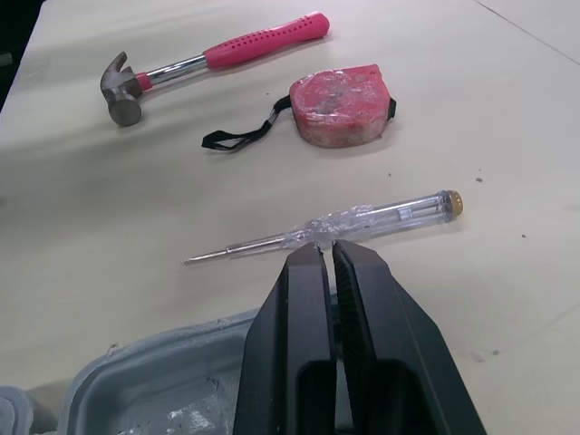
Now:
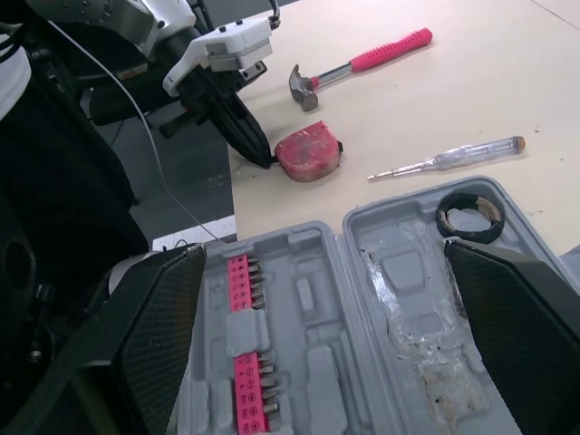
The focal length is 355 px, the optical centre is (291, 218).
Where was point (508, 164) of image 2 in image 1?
[435, 240]
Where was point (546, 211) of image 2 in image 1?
[505, 354]
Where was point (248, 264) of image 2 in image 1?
out of view
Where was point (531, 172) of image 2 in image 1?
[474, 260]
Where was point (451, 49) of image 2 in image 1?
[356, 47]
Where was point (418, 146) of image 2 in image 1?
[285, 197]
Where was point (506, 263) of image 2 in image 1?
on the gripper
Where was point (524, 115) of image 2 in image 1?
[457, 150]
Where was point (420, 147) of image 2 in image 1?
[288, 199]
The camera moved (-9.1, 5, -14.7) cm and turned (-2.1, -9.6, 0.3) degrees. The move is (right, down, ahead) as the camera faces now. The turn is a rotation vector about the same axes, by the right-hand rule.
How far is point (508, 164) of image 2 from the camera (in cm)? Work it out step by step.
In image 1: (435, 240)
Lens distortion: small
Without the rotation = (435, 240) rotated by (2.1, 9.6, -0.3) degrees = (510, 227)
Parallax in y = 227 − 164 = 63 px
Pixels from centre = 227 − 218 = 9 px
Depth = (focal length × move down − pixels from centre × move ahead) / parallax = (355 × 5 − 9 × (-14.7)) / 63 = (1775 − (-132.3)) / 63 = 1907.3 / 63 = 30.3 cm
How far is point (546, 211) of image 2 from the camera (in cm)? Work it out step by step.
In image 1: (505, 354)
Lens distortion: small
Without the rotation = (505, 354) rotated by (2.1, 9.6, -0.3) degrees = (593, 354)
Parallax in y = 354 − 211 = 143 px
Pixels from centre = 354 − 218 = 136 px
Depth = (focal length × move down − pixels from centre × move ahead) / parallax = (355 × 5 − 136 × (-14.7)) / 143 = (1775 − (-1999.2)) / 143 = 3774.2 / 143 = 26.4 cm
